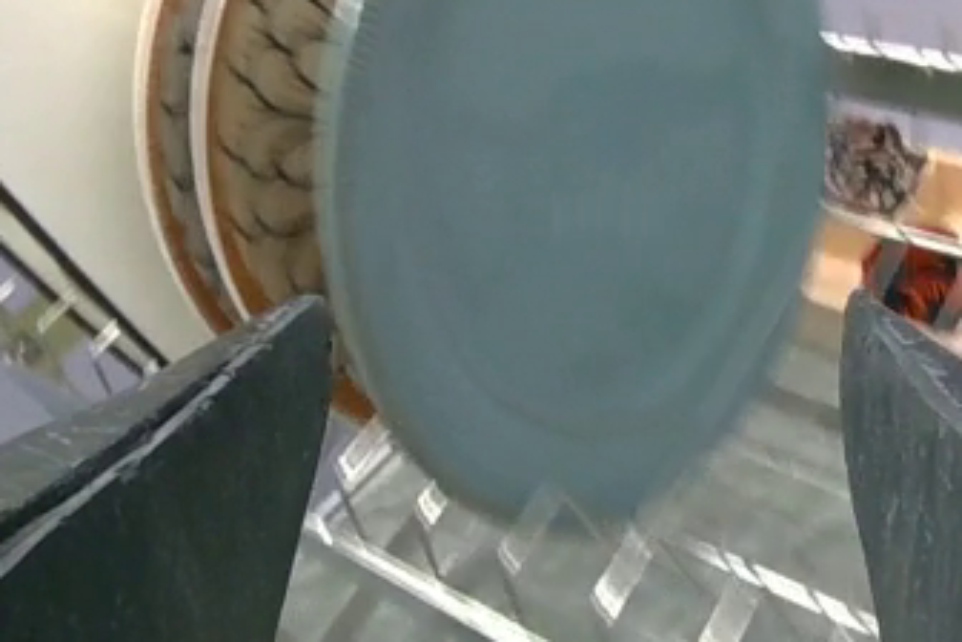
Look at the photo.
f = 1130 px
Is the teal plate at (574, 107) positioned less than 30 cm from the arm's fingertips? Yep.
